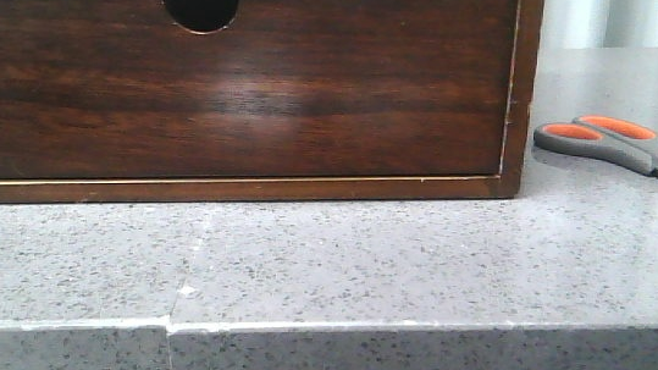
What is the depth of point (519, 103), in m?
0.325
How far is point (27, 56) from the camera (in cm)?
31.8
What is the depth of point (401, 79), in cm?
32.2
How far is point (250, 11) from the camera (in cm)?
31.0
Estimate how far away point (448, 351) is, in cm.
24.1
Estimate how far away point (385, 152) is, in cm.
33.7
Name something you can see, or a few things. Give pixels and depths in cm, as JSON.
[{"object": "grey orange handled scissors", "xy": [582, 136], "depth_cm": 43.4}, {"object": "lower wooden drawer front", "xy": [27, 87], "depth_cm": 32.5}, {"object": "dark wooden drawer cabinet", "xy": [402, 64], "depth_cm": 31.8}]
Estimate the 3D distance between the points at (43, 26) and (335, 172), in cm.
17.2
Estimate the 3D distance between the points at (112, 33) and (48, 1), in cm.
3.5
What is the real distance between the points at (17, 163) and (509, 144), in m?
0.277
